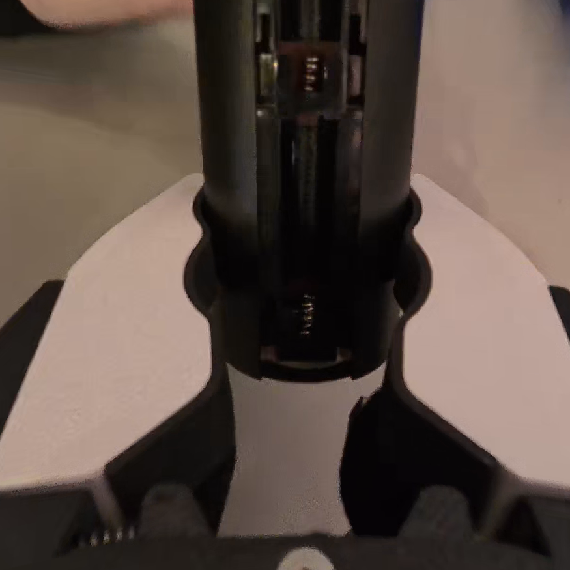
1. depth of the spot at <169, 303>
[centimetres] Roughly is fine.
Around 9 centimetres
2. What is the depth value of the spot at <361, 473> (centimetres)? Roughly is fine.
Around 22 centimetres
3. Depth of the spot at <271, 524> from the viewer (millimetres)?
Around 216 millimetres
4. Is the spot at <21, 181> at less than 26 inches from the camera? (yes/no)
Yes
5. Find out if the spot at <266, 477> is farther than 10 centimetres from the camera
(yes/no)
Yes
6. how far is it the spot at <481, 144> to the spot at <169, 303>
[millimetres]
Around 234 millimetres
